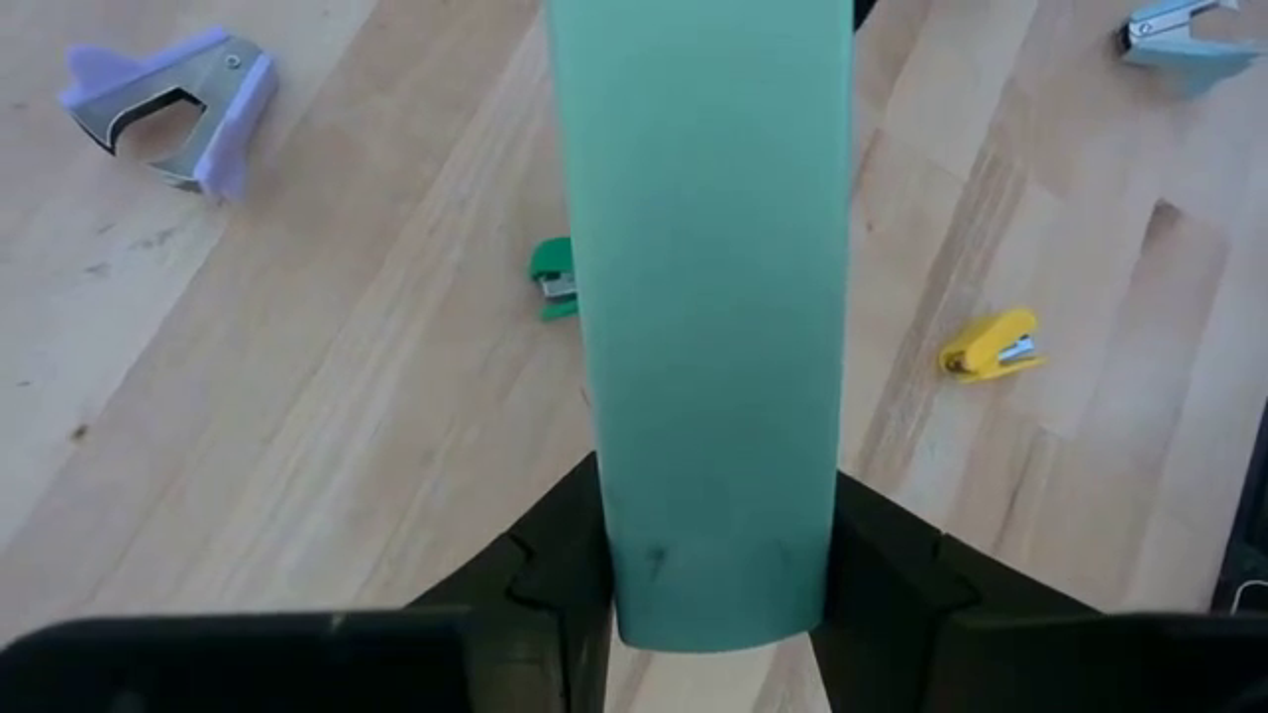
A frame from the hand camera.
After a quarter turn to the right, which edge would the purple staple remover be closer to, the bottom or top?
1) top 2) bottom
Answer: 1)
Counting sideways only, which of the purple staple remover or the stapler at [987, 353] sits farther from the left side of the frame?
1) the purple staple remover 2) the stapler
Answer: 2)
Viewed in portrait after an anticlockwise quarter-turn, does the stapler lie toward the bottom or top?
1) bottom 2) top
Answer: 2)
